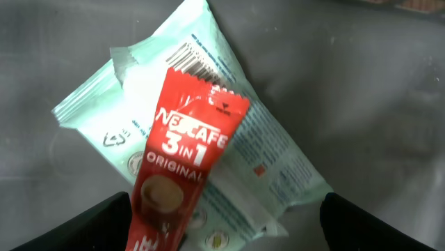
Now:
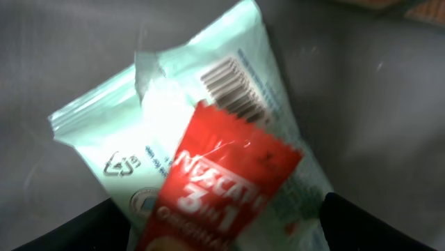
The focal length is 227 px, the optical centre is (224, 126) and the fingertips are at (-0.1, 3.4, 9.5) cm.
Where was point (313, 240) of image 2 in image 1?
[281, 179]
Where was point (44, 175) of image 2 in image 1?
[61, 146]
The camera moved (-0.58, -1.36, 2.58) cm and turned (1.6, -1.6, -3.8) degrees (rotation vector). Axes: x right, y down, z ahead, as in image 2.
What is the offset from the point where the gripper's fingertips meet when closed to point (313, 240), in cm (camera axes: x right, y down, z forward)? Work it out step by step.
Match in image 1: (281, 179)
Lens distortion: small
Corrected for the turn = (281, 179) rotated by (-1.6, 1.6, 3.8) degrees = (284, 190)
Parallax in y = 190 − 240 = -50 px
Pixels from centre = 190 − 126 = 64 px
Depth = (focal length × move down − pixels from centre × move ahead) ÷ parallax = (227 × (-1.36) − 64 × 2.58) ÷ (-50) = (-308.72 − 165.12) ÷ (-50) = -473.84 ÷ (-50) = 9.5 cm
Right of the camera = (x − centre x) × depth ÷ focal length = (313 − 224) × 9.5 ÷ 227 = 3.7 cm
Down from the camera = (y − centre y) × depth ÷ focal length = (240 − 126) × 9.5 ÷ 227 = 4.8 cm
From the fingertips = (right, down, depth) − fingertips = (3.7, 4.8, 9.5) − (-0.1, 3.4, 9.5) = (3.8, 1.4, 0.0) cm
Would the fingertips close on that exact spot? maybe
